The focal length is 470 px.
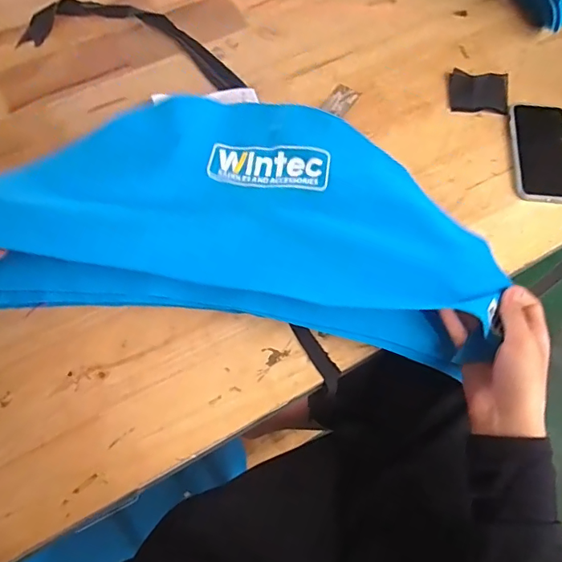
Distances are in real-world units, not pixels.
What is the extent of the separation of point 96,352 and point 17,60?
42.9 centimetres

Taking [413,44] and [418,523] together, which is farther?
[413,44]

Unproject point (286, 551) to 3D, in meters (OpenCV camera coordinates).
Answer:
(0.005, 0.273, 0.460)

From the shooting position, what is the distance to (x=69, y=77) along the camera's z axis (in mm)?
632

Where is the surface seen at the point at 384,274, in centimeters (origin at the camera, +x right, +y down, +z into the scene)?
(10.0, -0.6, 45.4)

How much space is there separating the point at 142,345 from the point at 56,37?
462 millimetres

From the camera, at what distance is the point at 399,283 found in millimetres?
448

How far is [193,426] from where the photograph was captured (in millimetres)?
457

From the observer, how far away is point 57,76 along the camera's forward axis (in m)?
0.634

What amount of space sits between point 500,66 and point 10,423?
0.741 metres

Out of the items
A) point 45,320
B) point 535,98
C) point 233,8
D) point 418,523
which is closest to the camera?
point 418,523

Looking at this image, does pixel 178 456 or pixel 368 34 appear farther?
pixel 368 34

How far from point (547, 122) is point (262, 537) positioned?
2.010 feet

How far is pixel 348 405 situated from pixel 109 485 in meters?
0.266

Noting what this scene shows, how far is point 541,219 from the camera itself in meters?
0.564

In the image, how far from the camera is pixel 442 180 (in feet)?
1.914

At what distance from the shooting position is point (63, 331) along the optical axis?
49.3 cm

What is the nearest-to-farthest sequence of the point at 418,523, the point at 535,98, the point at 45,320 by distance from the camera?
1. the point at 418,523
2. the point at 45,320
3. the point at 535,98

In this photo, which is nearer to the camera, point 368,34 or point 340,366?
point 340,366

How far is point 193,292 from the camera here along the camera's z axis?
50.5 cm

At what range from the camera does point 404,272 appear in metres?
0.451

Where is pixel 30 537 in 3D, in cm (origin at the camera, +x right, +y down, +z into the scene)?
(-22.2, 22.8, 41.0)

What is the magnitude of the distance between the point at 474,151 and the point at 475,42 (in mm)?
193
